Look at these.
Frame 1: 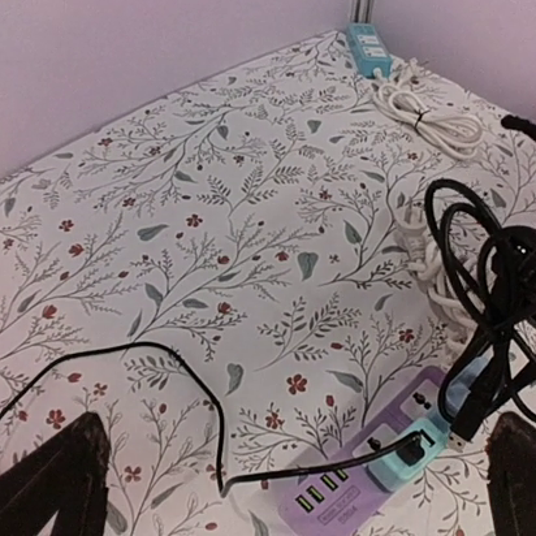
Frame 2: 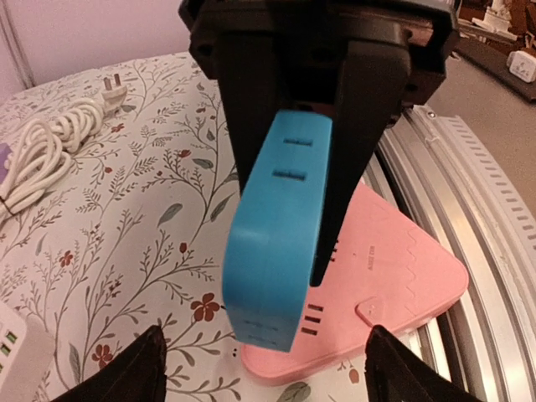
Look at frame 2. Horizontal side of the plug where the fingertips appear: right
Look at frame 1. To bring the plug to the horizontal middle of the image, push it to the left.
